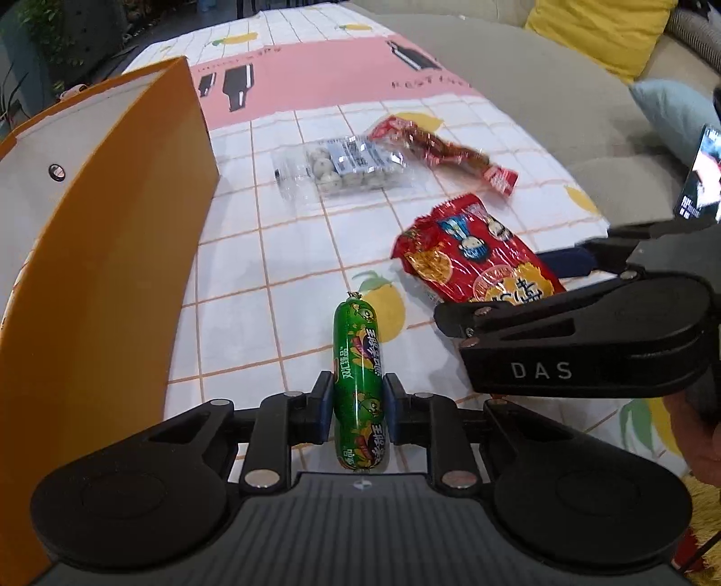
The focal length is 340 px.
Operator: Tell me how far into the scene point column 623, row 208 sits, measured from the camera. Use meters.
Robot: 0.273 m.
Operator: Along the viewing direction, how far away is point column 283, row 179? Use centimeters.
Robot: 24.8 cm.
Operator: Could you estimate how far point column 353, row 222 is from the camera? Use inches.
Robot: 8.9 in.
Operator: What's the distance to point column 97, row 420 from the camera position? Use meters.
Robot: 0.097 m.
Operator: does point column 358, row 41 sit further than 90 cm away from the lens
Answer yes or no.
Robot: No.
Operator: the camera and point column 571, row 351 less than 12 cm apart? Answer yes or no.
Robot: Yes.
